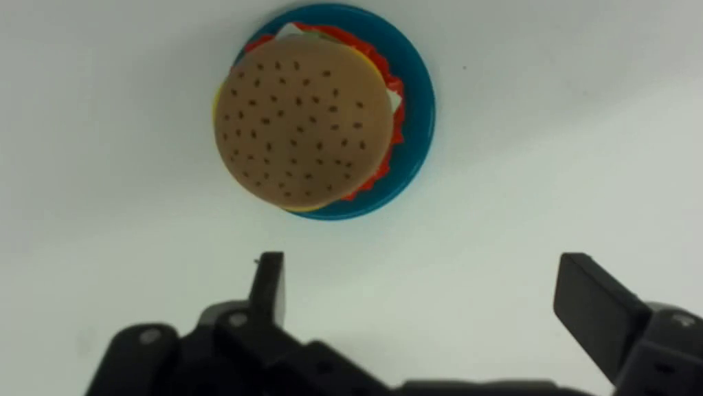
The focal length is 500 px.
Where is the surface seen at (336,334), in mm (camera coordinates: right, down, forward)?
(-8, 73, 267)

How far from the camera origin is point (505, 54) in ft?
0.740

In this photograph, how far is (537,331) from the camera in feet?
0.834

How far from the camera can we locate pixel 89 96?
0.824 feet

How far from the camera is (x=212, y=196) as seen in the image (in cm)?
25.6

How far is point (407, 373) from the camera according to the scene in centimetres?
26.8

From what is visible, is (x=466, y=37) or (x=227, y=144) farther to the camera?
(x=466, y=37)

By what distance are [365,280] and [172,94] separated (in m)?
0.135

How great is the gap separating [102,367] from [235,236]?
16.6 cm

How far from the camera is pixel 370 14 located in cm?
22.0

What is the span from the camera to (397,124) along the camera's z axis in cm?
22.9

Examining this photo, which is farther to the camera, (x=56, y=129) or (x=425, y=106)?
(x=56, y=129)

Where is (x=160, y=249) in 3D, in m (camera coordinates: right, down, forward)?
(-0.104, 0.028, 0.267)

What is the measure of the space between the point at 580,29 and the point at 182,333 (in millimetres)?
248

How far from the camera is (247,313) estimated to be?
0.116 meters

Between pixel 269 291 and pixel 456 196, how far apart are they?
13.7cm

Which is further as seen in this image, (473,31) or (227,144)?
(473,31)
